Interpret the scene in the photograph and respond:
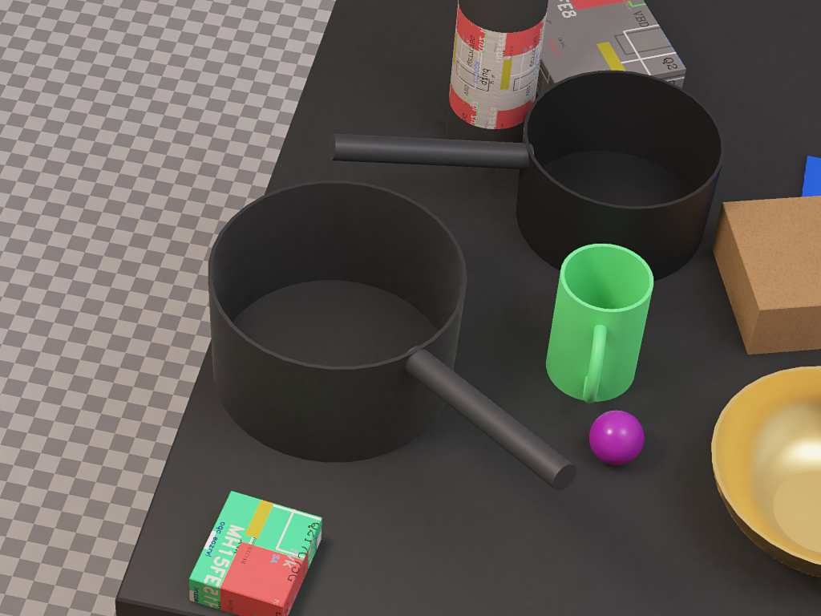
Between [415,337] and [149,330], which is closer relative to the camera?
[415,337]

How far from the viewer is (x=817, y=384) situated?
5.521 ft

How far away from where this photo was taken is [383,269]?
5.803 ft

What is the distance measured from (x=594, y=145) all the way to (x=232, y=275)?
0.384 m

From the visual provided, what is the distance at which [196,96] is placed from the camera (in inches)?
117.84

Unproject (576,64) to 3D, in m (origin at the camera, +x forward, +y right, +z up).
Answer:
(1.937, 0.151, 0.221)

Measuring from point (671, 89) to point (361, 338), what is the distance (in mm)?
355

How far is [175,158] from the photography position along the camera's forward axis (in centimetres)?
290.7

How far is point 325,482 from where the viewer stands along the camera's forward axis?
1652 millimetres

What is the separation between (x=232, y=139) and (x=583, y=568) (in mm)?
1444

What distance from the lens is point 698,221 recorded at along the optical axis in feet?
5.891

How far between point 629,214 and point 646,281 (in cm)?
8.4

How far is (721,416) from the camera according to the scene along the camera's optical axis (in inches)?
64.41

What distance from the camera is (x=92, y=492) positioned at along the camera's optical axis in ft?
8.265

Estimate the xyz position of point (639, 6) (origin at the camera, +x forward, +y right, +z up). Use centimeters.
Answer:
(199.8, 21.4, 28.3)

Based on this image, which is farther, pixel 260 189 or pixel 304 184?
pixel 260 189

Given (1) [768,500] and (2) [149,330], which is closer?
(1) [768,500]

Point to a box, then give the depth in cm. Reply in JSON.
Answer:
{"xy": [255, 557], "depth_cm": 156.5}
